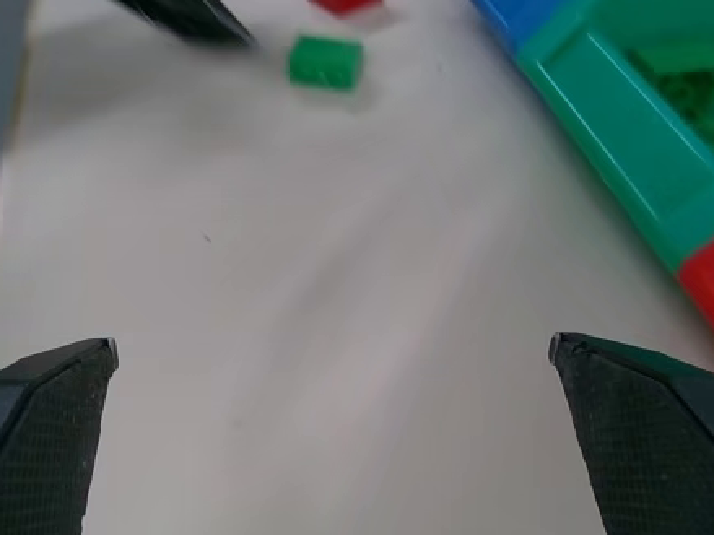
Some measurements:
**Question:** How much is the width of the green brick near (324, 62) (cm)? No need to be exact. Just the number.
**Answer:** 2

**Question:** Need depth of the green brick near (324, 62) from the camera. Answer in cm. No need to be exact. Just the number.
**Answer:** 29

